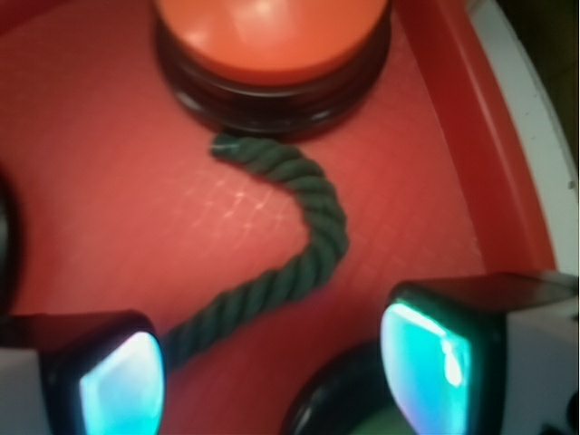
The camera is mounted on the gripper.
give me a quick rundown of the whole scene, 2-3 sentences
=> A dark green twisted rope lies on a red surface with a raised rim, next to an orange dome on a round black base. Part of another round black-rimmed item with green inside shows at the bottom, and a dark rounded edge shows at the far left. Gripper fingers with glowing blue-green pads come in from the lower corners.
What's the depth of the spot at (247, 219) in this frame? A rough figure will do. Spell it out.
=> Eleven centimetres
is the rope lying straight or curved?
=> The rope is curved, bending round like a hook.
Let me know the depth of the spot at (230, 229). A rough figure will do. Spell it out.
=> Eleven centimetres
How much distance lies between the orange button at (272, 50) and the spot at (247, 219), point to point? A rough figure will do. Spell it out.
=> Five centimetres
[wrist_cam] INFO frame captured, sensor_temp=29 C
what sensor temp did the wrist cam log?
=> The log shows a sensor temp of 29 C.
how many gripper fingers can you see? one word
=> Two
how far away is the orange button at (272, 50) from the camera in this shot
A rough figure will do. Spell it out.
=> Eight centimetres
